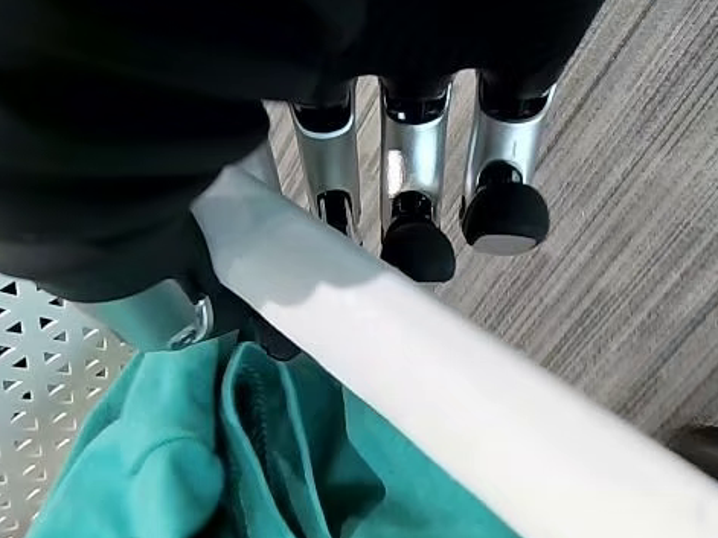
- Which is at less depth: point (360,249) or point (395,230)? Reply in plain English.
- That's point (360,249).
- From this vantage point, how far off is point (447,80)? Reply in plain English.
- About 0.130 m from the camera.
- Where along the depth axis is point (401,224), counting from the camera? Reply in plain English.
- Somewhere near 0.148 m.
- So which is further, point (331,233) or point (609,191)? Reply in plain English.
- Looks like point (609,191).
- camera to point (403,358) distance pls
Reply in plain English.
- 0.072 m or so.
